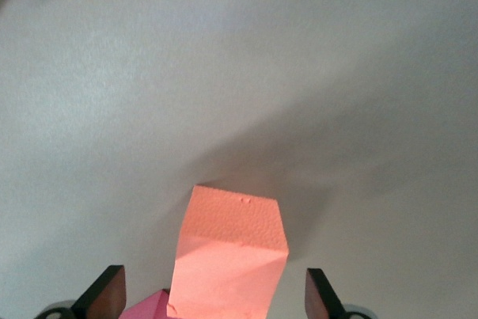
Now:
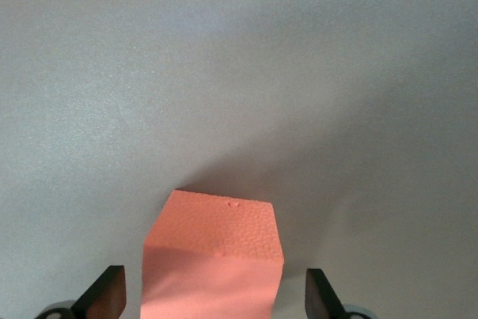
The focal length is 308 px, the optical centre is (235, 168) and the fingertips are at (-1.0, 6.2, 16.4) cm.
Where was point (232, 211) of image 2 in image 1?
[245, 207]
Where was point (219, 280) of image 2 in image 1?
[236, 264]
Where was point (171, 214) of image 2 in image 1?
[197, 209]
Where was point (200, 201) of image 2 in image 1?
[218, 197]
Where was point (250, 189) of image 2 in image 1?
[258, 185]
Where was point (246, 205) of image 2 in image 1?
[256, 201]
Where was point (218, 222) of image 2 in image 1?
[235, 217]
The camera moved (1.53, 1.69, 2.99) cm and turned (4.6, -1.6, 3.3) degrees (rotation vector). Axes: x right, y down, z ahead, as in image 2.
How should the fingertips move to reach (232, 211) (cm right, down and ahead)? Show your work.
Same point in image 1: (245, 207)
Lens distortion: small
Corrected for the turn = (245, 207) rotated by (-4.6, 1.6, -3.3) degrees = (257, 232)
Disparity in x = 257 − 232 = 25 px
Pixels from centre = 257 − 235 = 22 px
Depth = (focal length × move right − pixels from centre × move ahead) / disparity = (308 × 1.53 − 22 × 2.99) / 25 = (471.24 − 65.78) / 25 = 405.46 / 25 = 16.2 cm
Right of the camera = (x − centre x) × depth / focal length = (232 − 235) × 16.2 / 308 = -0.2 cm
Down from the camera = (y − centre y) × depth / focal length = (211 − 168) × 16.2 / 308 = 2.3 cm
Offset = (right, down, depth) − fingertips = (-0.2, 2.3, 16.2) − (-1.0, 6.2, 16.4) = (0.8, -3.9, -0.2) cm
Would the fingertips close on that exact spot? no
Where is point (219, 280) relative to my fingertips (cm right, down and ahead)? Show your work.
Same point in image 1: (236, 264)
Lens distortion: small
Corrected for the turn = (236, 264) rotated by (-4.6, 1.6, -3.3) degrees = (251, 291)
Disparity in x = 251 − 219 = 32 px
Pixels from centre = 251 − 235 = 16 px
Depth = (focal length × move right − pixels from centre × move ahead) / disparity = (308 × 1.53 − 16 × 2.99) / 32 = (471.24 − 47.84) / 32 = 423.4 / 32 = 13.2 cm
Right of the camera = (x − centre x) × depth / focal length = (219 − 235) × 13.2 / 308 = -0.7 cm
Down from the camera = (y − centre y) × depth / focal length = (280 − 168) × 13.2 / 308 = 4.8 cm
Offset = (right, down, depth) − fingertips = (-0.7, 4.8, 13.2) − (-1.0, 6.2, 16.4) = (0.3, -1.4, -3.2) cm
Would the fingertips close on that exact spot? maybe
